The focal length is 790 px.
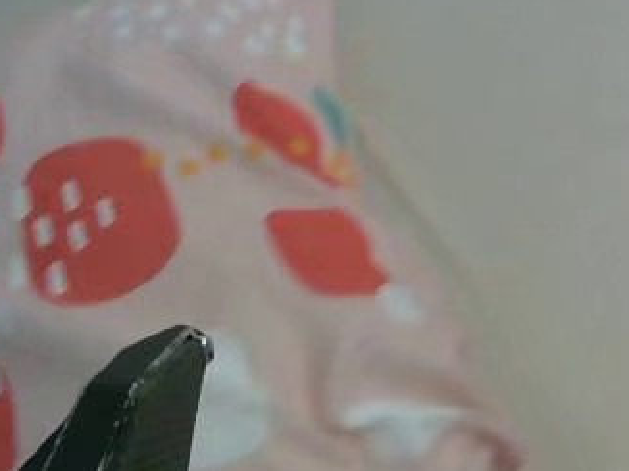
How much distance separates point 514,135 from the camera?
49.4 centimetres

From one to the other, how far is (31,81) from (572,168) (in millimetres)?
307

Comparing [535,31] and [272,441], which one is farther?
[535,31]

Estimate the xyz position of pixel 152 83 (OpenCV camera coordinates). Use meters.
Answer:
(-0.075, -0.071, 0.381)

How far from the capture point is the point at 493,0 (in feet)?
1.854

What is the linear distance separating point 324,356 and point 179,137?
0.127m

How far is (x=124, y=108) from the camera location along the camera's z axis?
14.67 inches

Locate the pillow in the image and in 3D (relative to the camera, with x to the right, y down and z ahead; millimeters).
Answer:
(50, 227), at (-108, -3, 335)

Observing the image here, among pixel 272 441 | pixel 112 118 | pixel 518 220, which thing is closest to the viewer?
pixel 272 441

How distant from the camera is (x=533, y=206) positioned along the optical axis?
463mm

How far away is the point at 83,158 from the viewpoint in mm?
355

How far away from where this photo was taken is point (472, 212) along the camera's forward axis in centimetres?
46.4

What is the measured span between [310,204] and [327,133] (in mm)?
67

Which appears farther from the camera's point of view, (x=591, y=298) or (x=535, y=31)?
(x=535, y=31)

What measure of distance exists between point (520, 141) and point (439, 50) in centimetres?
9.4

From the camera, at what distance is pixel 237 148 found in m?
0.362

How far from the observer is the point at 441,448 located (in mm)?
291

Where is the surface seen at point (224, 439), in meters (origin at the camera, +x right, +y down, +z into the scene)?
(-0.032, 0.072, 0.279)
